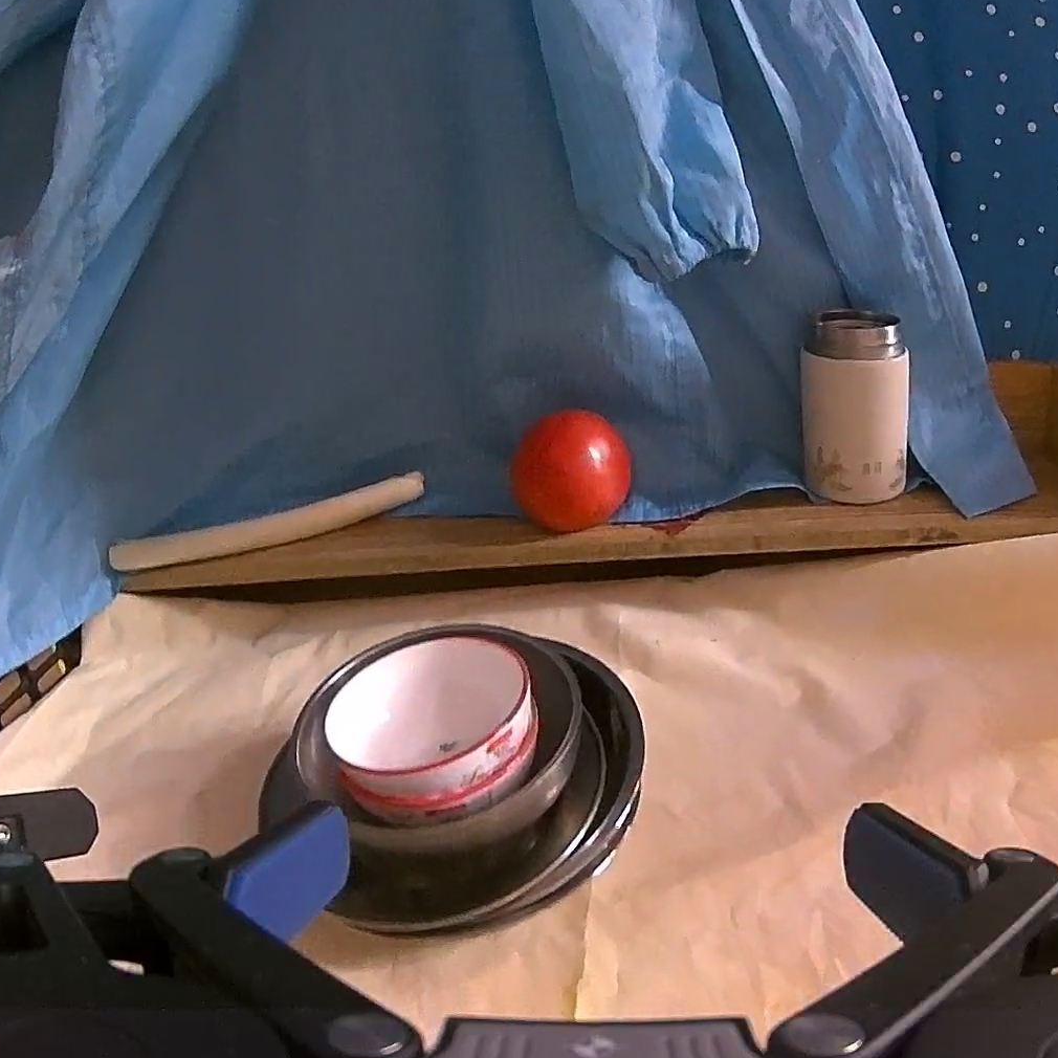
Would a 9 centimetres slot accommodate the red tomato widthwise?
Yes.

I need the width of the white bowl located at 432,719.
8 centimetres.

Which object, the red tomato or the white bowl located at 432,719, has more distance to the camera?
The red tomato.

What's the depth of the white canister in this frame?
39 centimetres.

